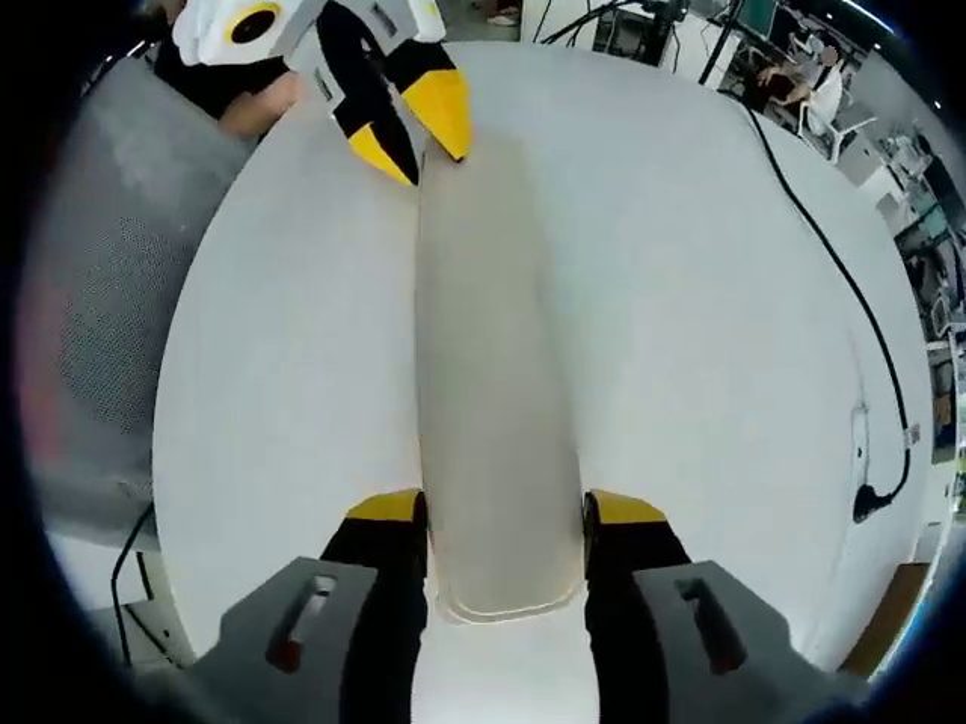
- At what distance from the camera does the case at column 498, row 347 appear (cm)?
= 12.1
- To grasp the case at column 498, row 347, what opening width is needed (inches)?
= 2.3
